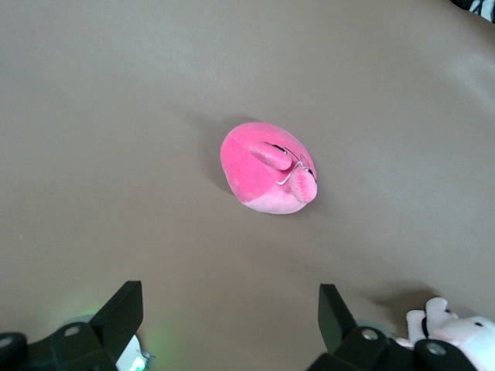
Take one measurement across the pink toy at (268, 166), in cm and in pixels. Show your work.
True span ~ 16.5 cm
Edges: (252, 122), (285, 213)
Apparent span = sqrt((285 - 252)**2 + (213 - 122)**2) = 97 px
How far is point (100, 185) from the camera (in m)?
0.616
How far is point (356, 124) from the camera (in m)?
0.585
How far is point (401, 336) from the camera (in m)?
0.681
